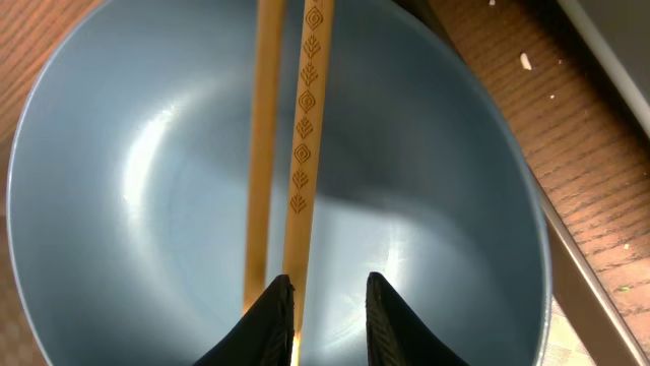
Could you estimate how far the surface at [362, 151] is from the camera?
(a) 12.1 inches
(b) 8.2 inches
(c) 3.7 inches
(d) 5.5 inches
(d)
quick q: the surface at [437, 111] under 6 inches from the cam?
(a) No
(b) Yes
(b)
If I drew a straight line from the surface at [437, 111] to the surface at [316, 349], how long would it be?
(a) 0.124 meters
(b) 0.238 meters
(a)
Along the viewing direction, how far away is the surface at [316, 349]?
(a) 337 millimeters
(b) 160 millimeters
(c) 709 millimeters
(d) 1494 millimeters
(b)
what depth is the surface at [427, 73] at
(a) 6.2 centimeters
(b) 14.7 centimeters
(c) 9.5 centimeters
(c)
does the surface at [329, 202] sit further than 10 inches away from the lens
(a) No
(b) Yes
(a)
